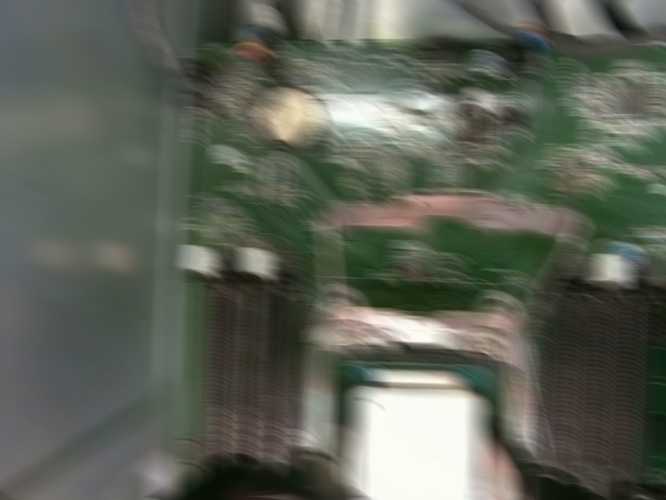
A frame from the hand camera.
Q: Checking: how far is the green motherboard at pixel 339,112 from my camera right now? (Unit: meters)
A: approximately 0.163 metres
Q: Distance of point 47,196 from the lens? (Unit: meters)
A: approximately 0.099 metres
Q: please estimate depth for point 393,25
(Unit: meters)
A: approximately 0.176 metres
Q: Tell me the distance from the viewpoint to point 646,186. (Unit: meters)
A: approximately 0.152 metres
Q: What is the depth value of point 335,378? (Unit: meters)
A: approximately 0.159 metres
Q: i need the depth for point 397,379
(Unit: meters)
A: approximately 0.152 metres
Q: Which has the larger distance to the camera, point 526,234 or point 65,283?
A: point 526,234
